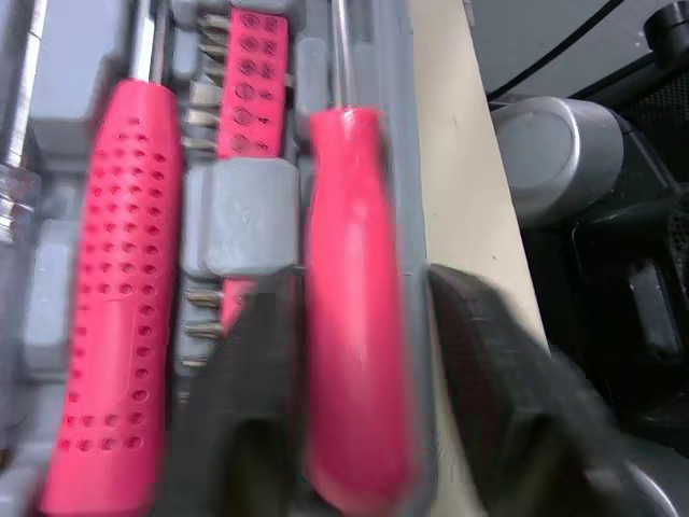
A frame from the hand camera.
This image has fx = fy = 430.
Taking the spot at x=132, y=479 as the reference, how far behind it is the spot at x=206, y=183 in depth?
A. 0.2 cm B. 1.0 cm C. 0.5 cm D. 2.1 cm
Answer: D. 2.1 cm
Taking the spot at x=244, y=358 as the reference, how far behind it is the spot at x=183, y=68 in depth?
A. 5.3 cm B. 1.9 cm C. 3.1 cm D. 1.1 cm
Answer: A. 5.3 cm
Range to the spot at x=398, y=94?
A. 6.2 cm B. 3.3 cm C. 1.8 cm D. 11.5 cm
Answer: D. 11.5 cm
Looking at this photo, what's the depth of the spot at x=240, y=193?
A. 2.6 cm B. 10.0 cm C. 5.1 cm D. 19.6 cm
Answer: B. 10.0 cm
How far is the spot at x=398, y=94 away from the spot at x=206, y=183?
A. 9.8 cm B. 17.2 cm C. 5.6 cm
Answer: C. 5.6 cm
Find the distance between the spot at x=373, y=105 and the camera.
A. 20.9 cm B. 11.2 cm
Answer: B. 11.2 cm
